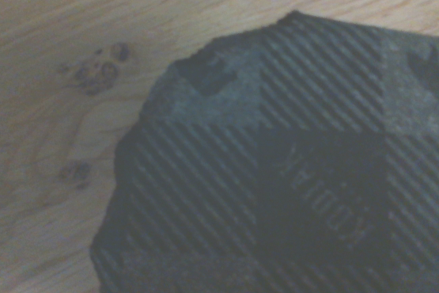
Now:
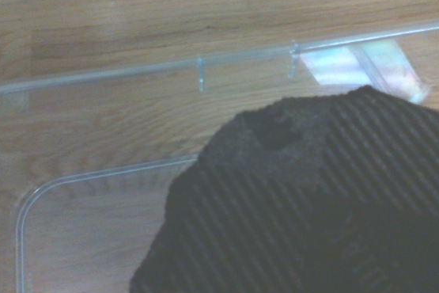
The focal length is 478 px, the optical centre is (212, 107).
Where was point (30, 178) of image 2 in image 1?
out of view
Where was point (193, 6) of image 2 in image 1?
out of view
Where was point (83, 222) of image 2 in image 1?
out of view
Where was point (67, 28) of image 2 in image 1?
out of view
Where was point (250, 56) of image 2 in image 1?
out of view
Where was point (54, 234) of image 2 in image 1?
out of view
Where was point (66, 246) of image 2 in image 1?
out of view
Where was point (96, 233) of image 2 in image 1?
out of view
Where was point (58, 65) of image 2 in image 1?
out of view
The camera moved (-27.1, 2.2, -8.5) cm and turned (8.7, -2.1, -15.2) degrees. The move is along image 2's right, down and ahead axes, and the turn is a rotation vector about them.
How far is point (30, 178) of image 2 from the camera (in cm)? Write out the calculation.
Same point in image 1: out of view, so can't triangulate
Estimated depth ≈ 22.4 cm
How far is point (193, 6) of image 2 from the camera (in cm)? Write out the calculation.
Same point in image 1: out of view, so can't triangulate
Estimated depth ≈ 27.3 cm
